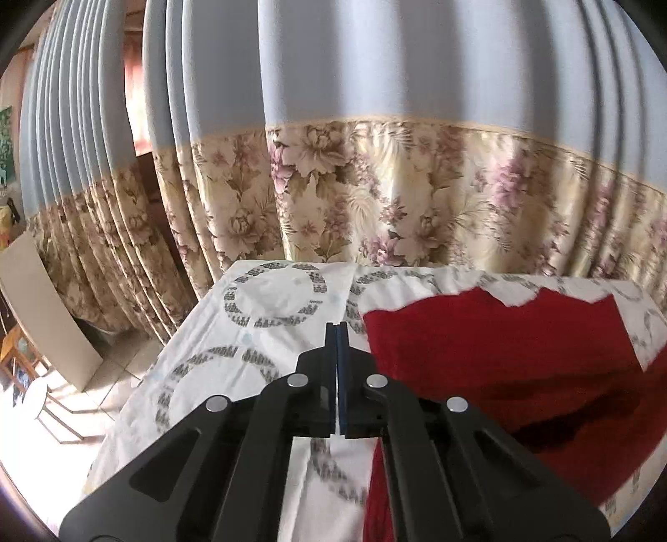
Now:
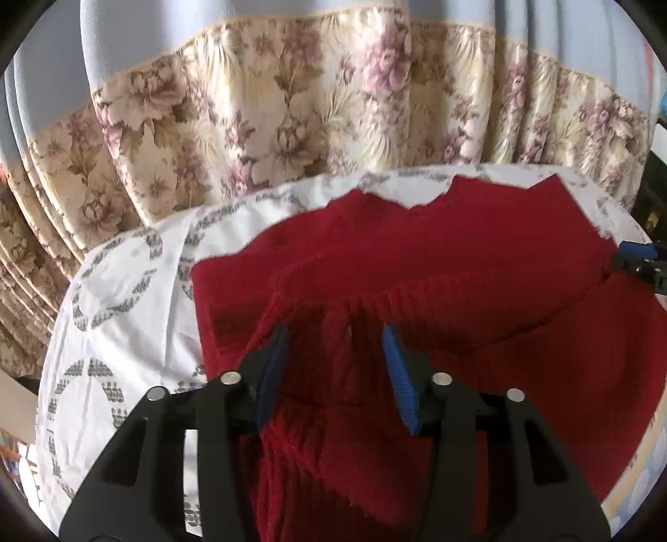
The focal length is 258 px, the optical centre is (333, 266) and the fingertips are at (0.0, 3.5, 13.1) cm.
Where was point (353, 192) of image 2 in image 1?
[475, 289]
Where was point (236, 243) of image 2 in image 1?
[391, 303]
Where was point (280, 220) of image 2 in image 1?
[426, 296]
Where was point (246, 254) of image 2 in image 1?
[409, 315]
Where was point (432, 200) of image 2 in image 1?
[524, 303]
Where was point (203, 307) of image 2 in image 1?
[382, 341]
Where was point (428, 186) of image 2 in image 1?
[522, 291]
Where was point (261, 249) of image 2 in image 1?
[417, 314]
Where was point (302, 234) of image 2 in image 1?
[443, 311]
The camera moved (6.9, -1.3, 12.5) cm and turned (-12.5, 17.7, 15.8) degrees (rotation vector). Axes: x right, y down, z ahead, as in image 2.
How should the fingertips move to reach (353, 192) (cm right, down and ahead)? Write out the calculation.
Same point in image 1: (475, 289)
Lens distortion: too large to triangulate
Depth ≈ 24.4 cm
Right of the camera ≈ 2.0 cm
Down from the camera ≈ -7.2 cm
Offset = (right, down, depth) - fingertips = (2.0, -7.2, 24.4) - (0.0, 3.5, 13.1) = (2.0, -10.7, 11.3) cm
Would the fingertips close on that exact spot? no
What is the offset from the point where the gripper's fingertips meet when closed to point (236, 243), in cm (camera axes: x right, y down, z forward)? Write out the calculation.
Same point in image 1: (391, 303)
Lens distortion: too large to triangulate
Depth ≈ 24.9 cm
Right of the camera ≈ -9.8 cm
Down from the camera ≈ -2.4 cm
Offset = (right, down, depth) - fingertips = (-9.8, -2.4, 24.9) - (0.0, 3.5, 13.1) = (-9.8, -5.9, 11.8) cm
Would the fingertips close on that exact spot? no
